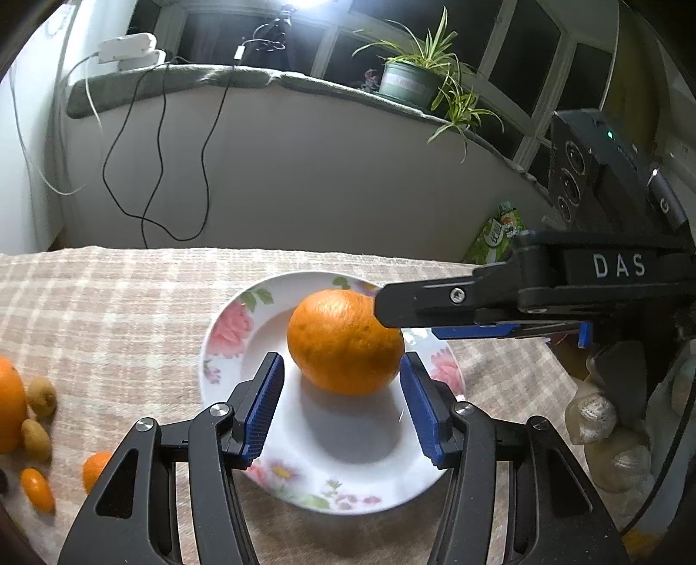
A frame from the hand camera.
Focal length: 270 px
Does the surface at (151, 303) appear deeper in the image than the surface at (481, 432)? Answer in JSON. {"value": true}
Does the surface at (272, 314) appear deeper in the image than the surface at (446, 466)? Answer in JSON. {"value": true}
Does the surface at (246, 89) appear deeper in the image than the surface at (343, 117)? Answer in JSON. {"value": false}
